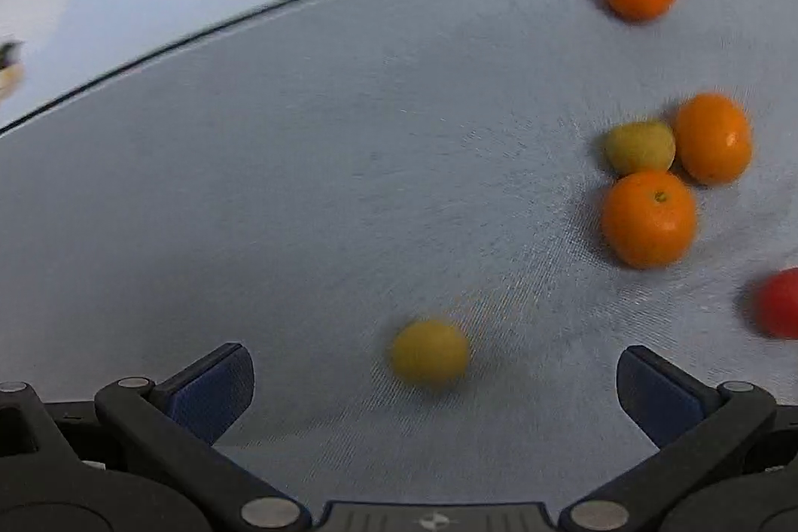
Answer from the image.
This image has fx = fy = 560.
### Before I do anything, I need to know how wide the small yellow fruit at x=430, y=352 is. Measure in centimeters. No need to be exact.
Approximately 3 centimeters.

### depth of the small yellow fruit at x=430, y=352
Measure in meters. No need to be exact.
0.19 meters.

